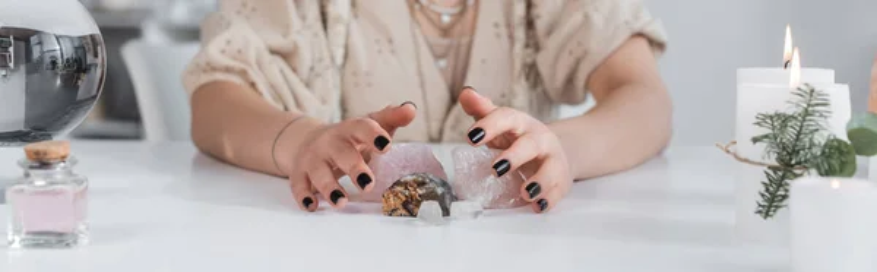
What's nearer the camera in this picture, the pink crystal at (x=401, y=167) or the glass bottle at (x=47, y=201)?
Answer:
glass bottle
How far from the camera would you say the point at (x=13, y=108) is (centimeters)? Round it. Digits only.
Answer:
155
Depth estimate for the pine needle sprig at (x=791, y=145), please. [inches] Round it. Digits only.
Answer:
52
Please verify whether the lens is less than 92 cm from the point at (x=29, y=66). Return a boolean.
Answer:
false
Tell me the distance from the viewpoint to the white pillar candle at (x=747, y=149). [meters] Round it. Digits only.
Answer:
1.37
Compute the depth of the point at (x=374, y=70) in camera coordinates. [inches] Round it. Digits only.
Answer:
88
